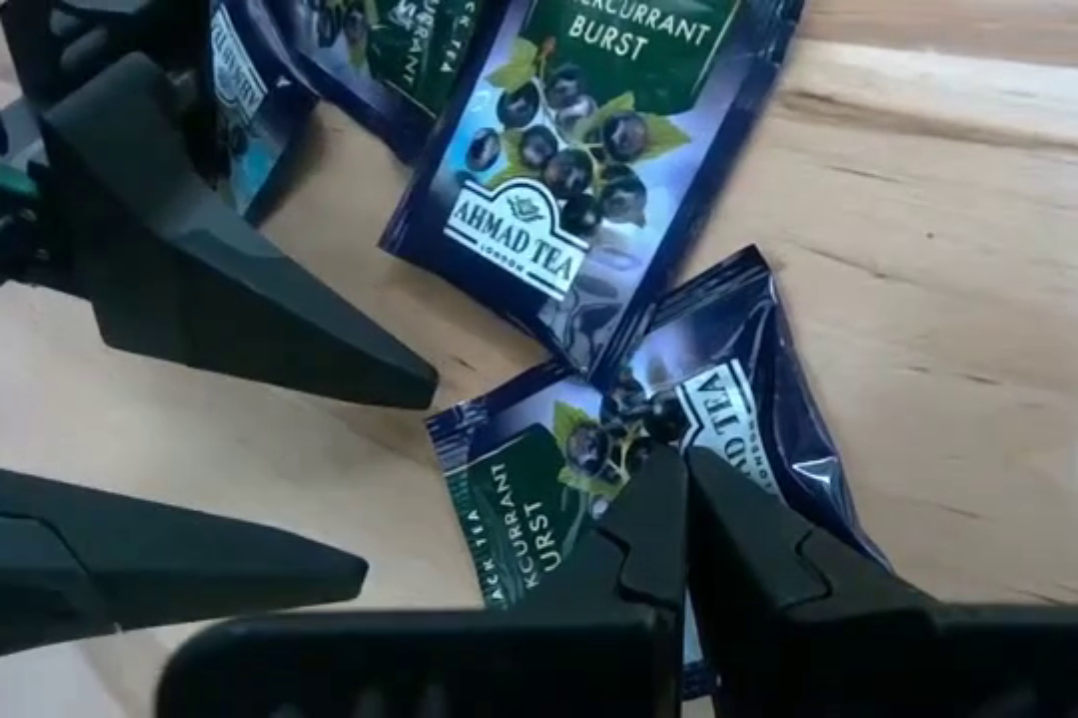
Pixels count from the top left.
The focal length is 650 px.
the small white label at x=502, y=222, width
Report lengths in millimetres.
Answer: 15
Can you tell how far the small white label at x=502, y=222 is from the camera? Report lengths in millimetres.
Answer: 109
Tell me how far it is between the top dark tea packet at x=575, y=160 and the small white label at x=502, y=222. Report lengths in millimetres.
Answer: 16
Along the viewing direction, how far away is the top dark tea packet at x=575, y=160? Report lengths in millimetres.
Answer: 104
